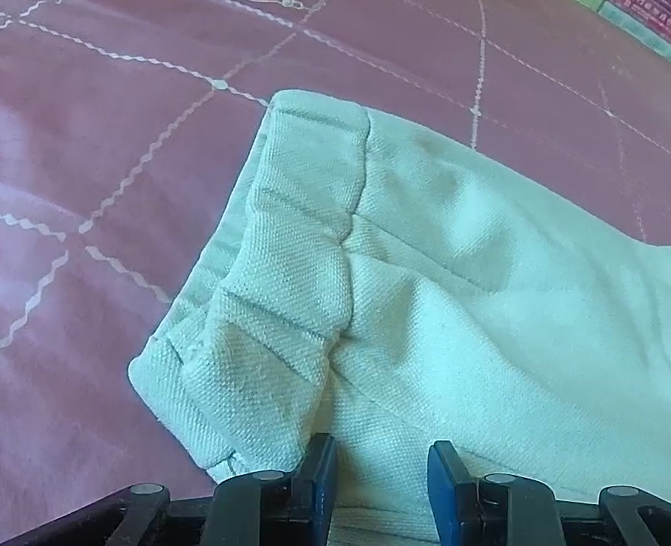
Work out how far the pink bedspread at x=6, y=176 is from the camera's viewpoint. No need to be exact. Roughly 192 mm
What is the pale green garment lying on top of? The pale green garment is lying on a patterned cloth.
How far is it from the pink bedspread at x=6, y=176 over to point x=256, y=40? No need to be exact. Roughly 216 mm
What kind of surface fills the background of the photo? The background is a pinkish-purple cloth with pale wavy lines crossing it.
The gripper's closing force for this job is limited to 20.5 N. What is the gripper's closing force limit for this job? The gripper's closing force limit is 20.5 N.
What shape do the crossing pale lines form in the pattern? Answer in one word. Diamond
